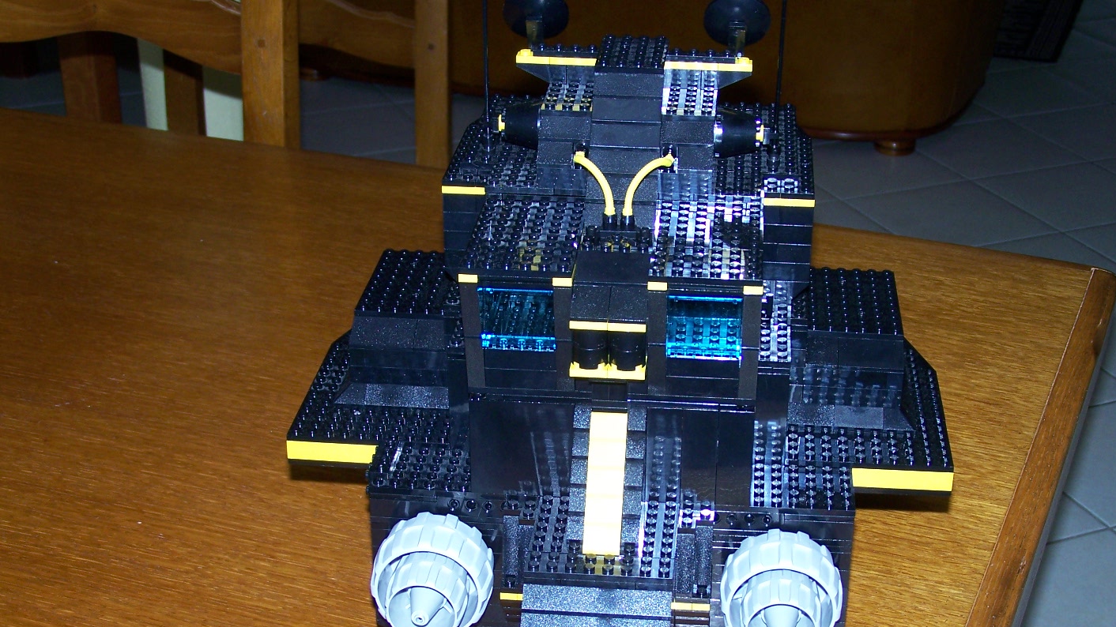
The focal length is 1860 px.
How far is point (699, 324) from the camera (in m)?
0.786
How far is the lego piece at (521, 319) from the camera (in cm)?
79.4
